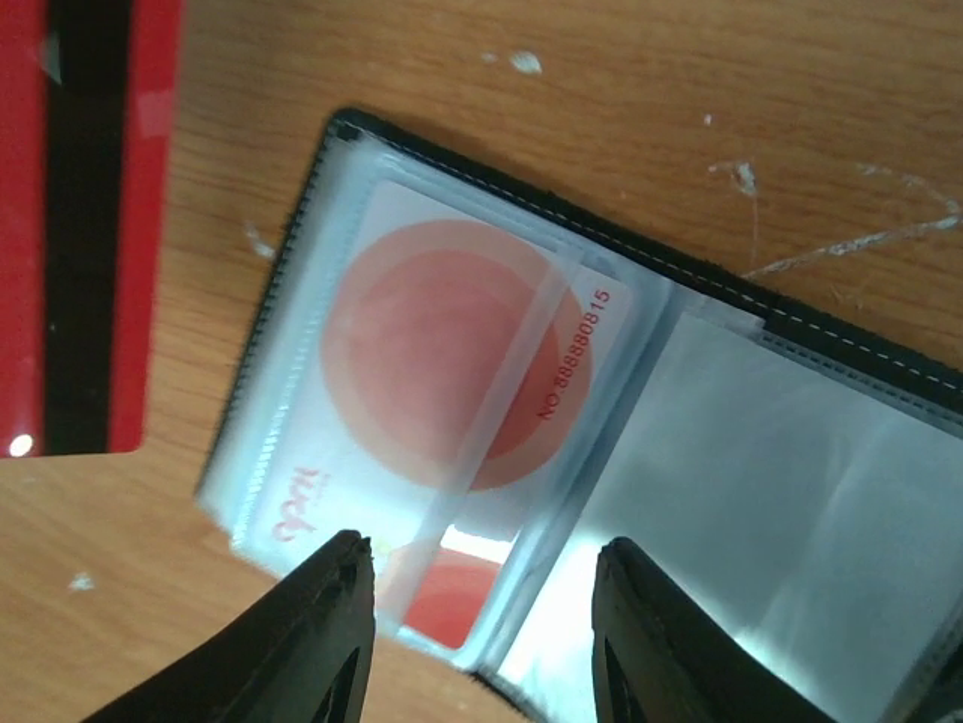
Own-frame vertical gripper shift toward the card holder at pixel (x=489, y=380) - Up
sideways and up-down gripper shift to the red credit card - Left: 60 mm, up: 71 mm
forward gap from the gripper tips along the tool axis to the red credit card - 25 mm
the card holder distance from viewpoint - 115 mm
